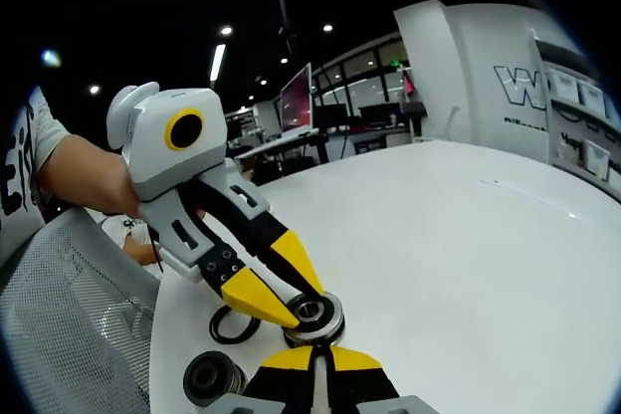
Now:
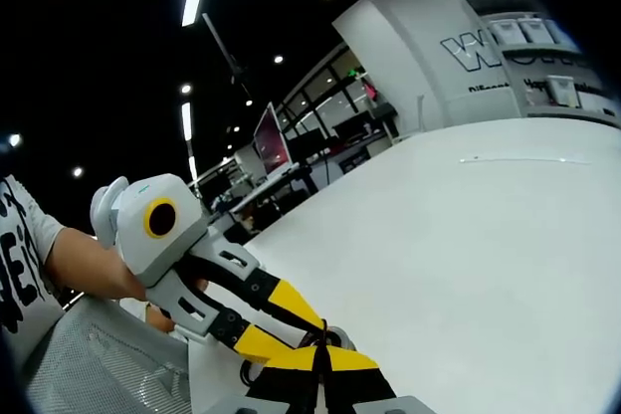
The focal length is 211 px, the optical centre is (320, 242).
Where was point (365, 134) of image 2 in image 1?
[388, 124]
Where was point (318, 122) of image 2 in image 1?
[346, 99]
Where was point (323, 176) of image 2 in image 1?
[338, 150]
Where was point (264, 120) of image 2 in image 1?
[296, 79]
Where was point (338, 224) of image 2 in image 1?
[347, 197]
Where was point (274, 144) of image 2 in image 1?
[297, 106]
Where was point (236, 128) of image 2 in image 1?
[263, 82]
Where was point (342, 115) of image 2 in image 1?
[372, 100]
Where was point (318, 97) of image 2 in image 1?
[354, 75]
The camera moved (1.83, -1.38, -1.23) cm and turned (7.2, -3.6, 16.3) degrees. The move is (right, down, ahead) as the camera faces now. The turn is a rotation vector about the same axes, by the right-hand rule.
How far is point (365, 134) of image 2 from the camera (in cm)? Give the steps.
Same point in image 1: (388, 124)
Lens distortion: too large to triangulate
Estimated depth ≈ 210.6 cm
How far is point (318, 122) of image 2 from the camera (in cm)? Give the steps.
Same point in image 1: (346, 99)
Lens distortion: too large to triangulate
Estimated depth ≈ 351.3 cm
